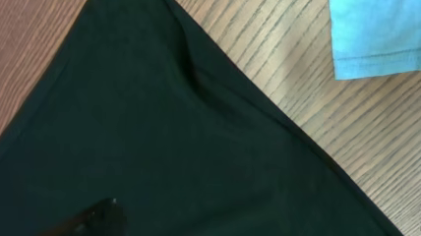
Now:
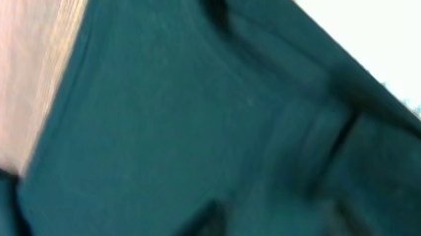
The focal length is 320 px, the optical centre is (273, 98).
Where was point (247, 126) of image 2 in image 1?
[208, 137]
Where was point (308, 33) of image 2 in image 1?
[248, 89]
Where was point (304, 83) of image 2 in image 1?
[245, 115]
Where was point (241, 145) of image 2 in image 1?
[203, 148]
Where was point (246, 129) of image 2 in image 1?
[207, 139]
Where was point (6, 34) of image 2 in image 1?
out of view
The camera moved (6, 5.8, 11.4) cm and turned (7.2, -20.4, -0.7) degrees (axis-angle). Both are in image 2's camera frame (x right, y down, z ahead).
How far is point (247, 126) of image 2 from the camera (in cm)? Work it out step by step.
Match in image 1: (208, 137)
Lens distortion: small
Corrected for the turn = (208, 137) rotated by (-7.2, 20.4, 0.7) degrees = (322, 178)
Parallax in x = 322 - 247 = 75 px
Pixels from centre = 322 - 273 = 49 px
Depth = (focal length * move right - pixels from centre * move ahead) / parallax = (320 * 6 - 49 * 11.4) / 75 = (1920 - 558.6) / 75 = 1361.4 / 75 = 18.2 cm
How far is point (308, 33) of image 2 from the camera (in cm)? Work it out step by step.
Match in image 1: (248, 89)
Lens distortion: small
Corrected for the turn = (248, 89) rotated by (-7.2, 20.4, 0.7) degrees = (365, 131)
Parallax in y = 131 - 33 = 98 px
Pixels from centre = 131 - 98 = 33 px
Depth = (focal length * move down - pixels from centre * move ahead) / parallax = (320 * 5.8 - 33 * 11.4) / 98 = (1856 - 376.2) / 98 = 1479.8 / 98 = 15.1 cm
